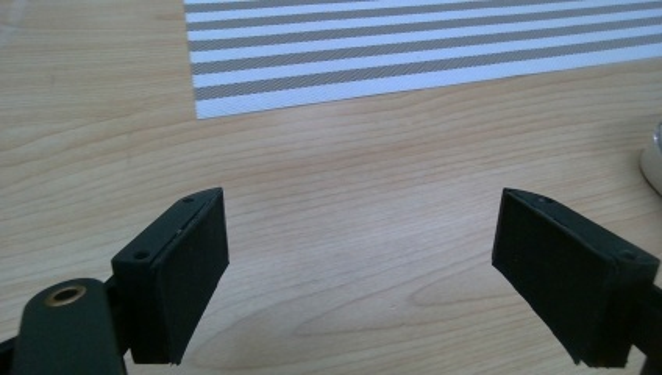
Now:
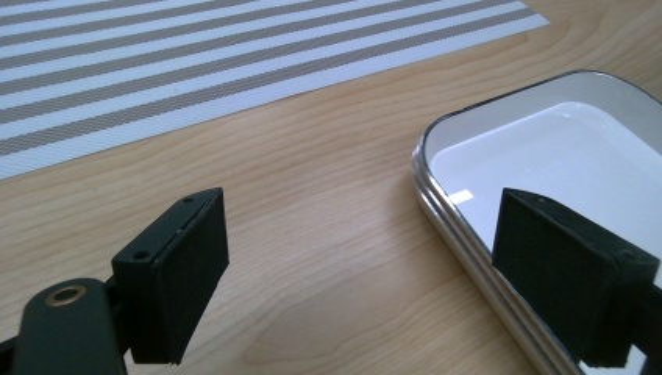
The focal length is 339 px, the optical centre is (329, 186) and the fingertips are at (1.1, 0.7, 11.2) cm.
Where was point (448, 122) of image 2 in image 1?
out of view
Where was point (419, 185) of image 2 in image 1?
[654, 164]
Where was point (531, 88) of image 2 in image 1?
out of view
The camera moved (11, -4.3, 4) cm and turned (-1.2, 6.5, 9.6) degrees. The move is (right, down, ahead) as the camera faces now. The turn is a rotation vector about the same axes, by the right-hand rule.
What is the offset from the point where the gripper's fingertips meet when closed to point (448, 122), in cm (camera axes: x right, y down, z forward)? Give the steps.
In image 1: out of view, so can't triangulate
Depth ≈ 17.6 cm
Right of the camera = (x − centre x) × depth ÷ focal length = (448 − 329) × 17.6 ÷ 339 = 6.2 cm
Down from the camera = (y − centre y) × depth ÷ focal length = (122 − 186) × 17.6 ÷ 339 = -3.3 cm
Offset = (right, down, depth) − fingertips = (6.2, -3.3, 17.6) − (1.1, 0.7, 11.2) = (5.1, -4.0, 6.4) cm
Is that point where the fingertips would close? no
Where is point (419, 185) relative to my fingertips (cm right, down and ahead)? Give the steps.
In image 1: (654, 164)
Lens distortion: small
Corrected for the turn = (654, 164) rotated by (1.2, -6.5, -9.6) degrees = (580, 113)
Shift in x = 580 − 419 = 161 px
Pixels from centre = 580 − 329 = 251 px
Depth = (focal length × move right − pixels from centre × move ahead) ÷ shift = (339 × 11 − 251 × 4) ÷ 161 = (3729 − 1004) ÷ 161 = 2725 ÷ 161 = 16.9 cm
Right of the camera = (x − centre x) × depth ÷ focal length = (419 − 329) × 16.9 ÷ 339 = 4.5 cm
Down from the camera = (y − centre y) × depth ÷ focal length = (185 − 186) × 16.9 ÷ 339 = 0.0 cm
Offset = (right, down, depth) − fingertips = (4.5, 0.0, 16.9) − (1.1, 0.7, 11.2) = (3.4, -0.7, 5.7) cm
Is that point where the fingertips would close? no
